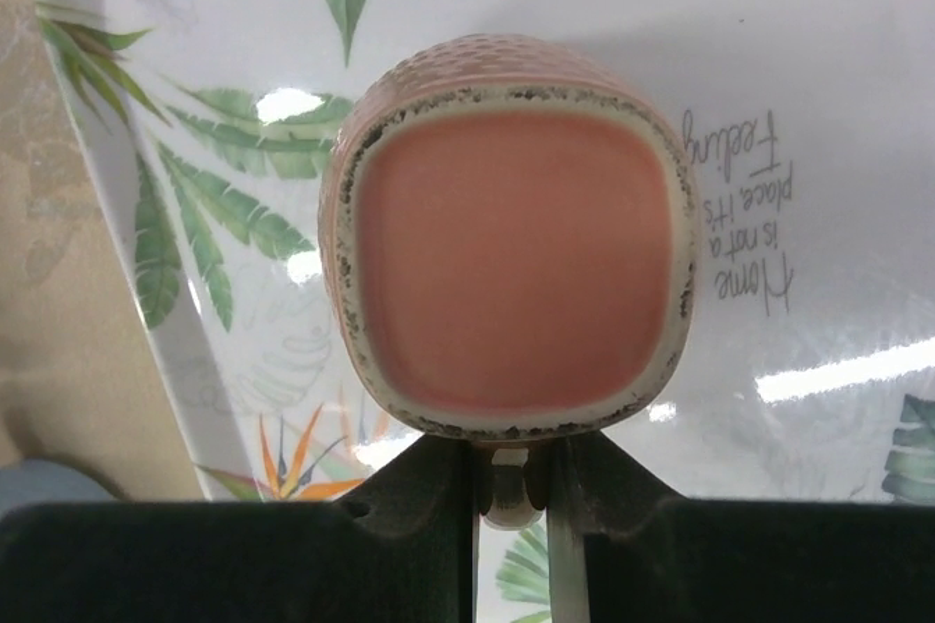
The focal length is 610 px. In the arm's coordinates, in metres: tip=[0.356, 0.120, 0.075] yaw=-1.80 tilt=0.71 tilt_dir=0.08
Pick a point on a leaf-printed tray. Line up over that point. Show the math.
Leaf-printed tray: pixel (889, 127)
Going straight down, the gripper lands at: (560, 340)
Error right in the image ≈ 0.091 m
Error up in the image ≈ 0.066 m
Image right, in the arm's axes = (cos(yaw), sin(yaw)) = (cos(-1.80), sin(-1.80)) = (-0.227, -0.974)
Image up, in the arm's axes = (-sin(yaw), cos(yaw)) = (0.974, -0.227)
Move = error right × image right + error up × image up = 0.091 × (-0.227, -0.974) + 0.066 × (0.974, -0.227) = (0.044, -0.104) m
Target = tip + move = (0.356, 0.120) + (0.044, -0.104) = (0.400, 0.016) m
Distance to move = √(0.044² + (-0.104)²) = 0.113 m
Lined up already (within 0.02 m)? 0.113 ≥ 0.02, so no
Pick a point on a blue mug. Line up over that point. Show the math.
Blue mug: pixel (20, 485)
Going straight down, the gripper lands at: (560, 340)
Error right in the image ≈ -0.228 m
Error up in the image ≈ -0.073 m
Image right, in the arm's axes = (cos(yaw), sin(yaw)) = (cos(-1.80), sin(-1.80)) = (-0.227, -0.974)
Image up, in the arm's axes = (-sin(yaw), cos(yaw)) = (0.974, -0.227)
Move = error right × image right + error up × image up = -0.228 × (-0.227, -0.974) + (-0.073) × (0.974, -0.227) = (-0.019, 0.239) m
Target = tip + move = (0.356, 0.120) + (-0.019, 0.239) = (0.337, 0.359) m
Distance to move = √((-0.019)² + 0.239²) = 0.240 m
Lined up already (within 0.02 m)? 0.240 ≥ 0.02, so no
